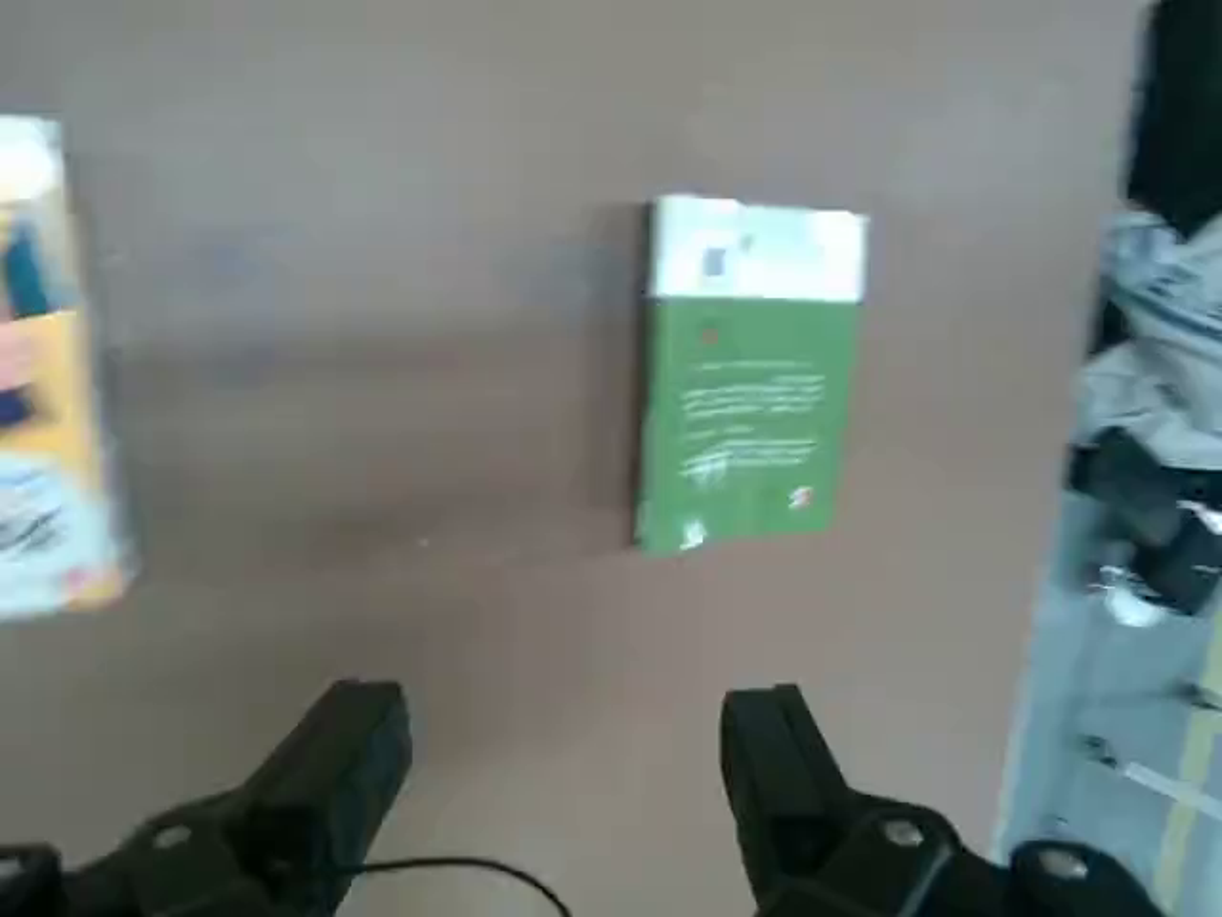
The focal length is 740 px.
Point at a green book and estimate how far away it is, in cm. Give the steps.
Position in the image: (755, 375)
Endpoints: (743, 536), (760, 204)
Size in pixels = sqrt((760 - 743)^2 + (536 - 204)^2) = 332 px
Actual size: about 24.0 cm
Distance = focal length * actual size / size in pixels = 740 * 24.0 / 332 = 53.5 cm
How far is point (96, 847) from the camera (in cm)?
45.8
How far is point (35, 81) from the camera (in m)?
0.356
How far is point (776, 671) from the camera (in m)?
0.635
